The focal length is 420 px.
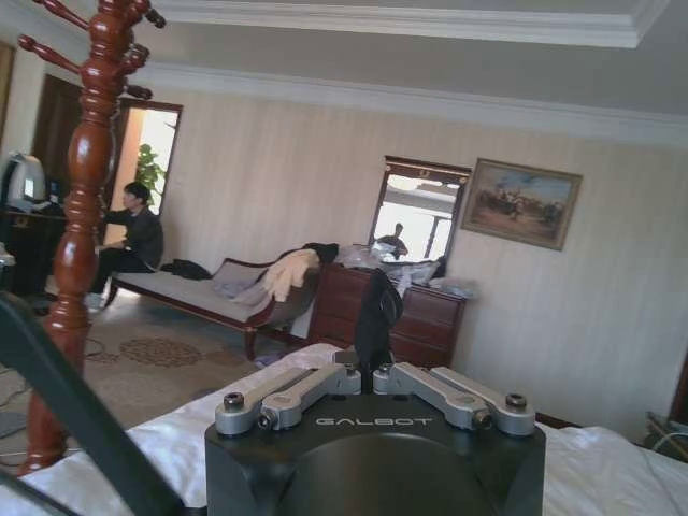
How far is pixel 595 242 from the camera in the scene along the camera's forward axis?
3.257m

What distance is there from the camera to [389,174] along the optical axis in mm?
3739

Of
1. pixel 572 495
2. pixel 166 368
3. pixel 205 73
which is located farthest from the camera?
pixel 205 73

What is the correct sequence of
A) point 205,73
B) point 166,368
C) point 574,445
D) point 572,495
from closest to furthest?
point 572,495
point 574,445
point 166,368
point 205,73

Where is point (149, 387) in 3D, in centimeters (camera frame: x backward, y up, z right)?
(-250.5, -76.0, -113.1)

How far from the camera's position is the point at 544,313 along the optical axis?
3.371 meters

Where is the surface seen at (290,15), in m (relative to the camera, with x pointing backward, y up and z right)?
(-3.038, 1.785, -0.350)

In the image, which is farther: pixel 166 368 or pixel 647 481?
pixel 166 368

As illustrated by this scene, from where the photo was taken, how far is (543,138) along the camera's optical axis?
338.6 centimetres

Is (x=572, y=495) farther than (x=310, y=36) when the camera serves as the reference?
No

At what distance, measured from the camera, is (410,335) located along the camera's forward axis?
322.4cm

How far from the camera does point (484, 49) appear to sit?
8.973 feet

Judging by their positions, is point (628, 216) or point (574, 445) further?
point (628, 216)

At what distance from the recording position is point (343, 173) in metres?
3.950

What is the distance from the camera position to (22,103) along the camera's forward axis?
4.223 meters

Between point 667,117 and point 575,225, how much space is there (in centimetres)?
99.2

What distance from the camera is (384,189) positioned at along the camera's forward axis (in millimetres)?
3754

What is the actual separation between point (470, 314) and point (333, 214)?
152.2cm

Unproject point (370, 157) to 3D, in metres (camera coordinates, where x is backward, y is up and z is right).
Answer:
(-3.867, 0.950, 0.288)

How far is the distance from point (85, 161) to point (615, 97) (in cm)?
342.7

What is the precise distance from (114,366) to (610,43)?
354.8cm

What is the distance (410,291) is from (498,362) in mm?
1020

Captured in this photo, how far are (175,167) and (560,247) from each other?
3881 millimetres
